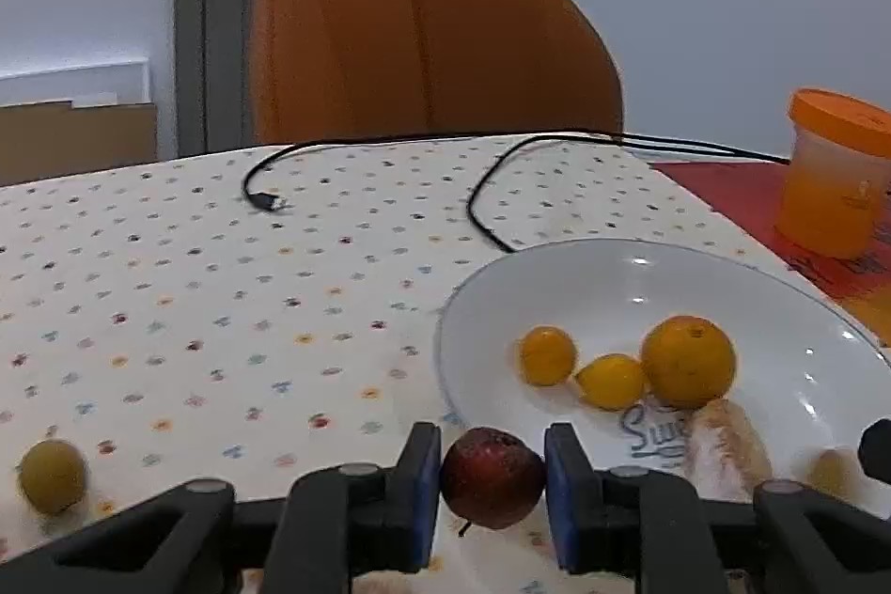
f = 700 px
Q1. Could you tell me the width of the small orange fruit located at (548, 352)? Answer in a sentence.
A1. To fit around the small orange fruit located at (548, 352), the fingers should spread 0.025 m.

Q2. depth check: the green fruit located at (52, 471) vs the white plate located at (814, 382), which is farther
Answer in a sentence.
A2. Of the green fruit located at (52, 471) and the white plate located at (814, 382), the one farther from the camera is the white plate.

